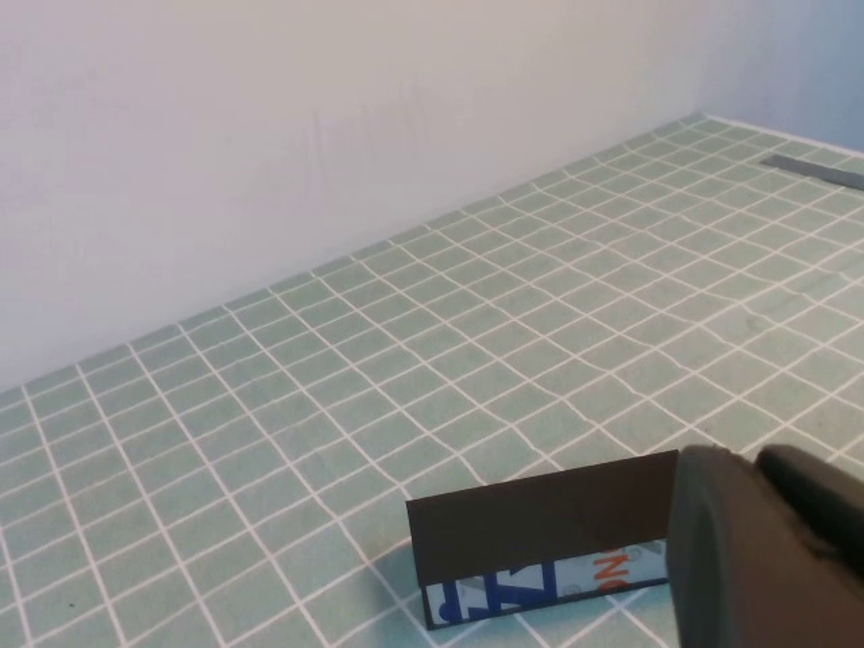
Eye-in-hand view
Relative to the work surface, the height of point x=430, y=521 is 0.037 m.
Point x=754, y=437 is 0.000 m above the work surface.
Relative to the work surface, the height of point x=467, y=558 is 0.036 m.
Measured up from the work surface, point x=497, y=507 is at 0.036 m.
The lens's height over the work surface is 0.388 m.
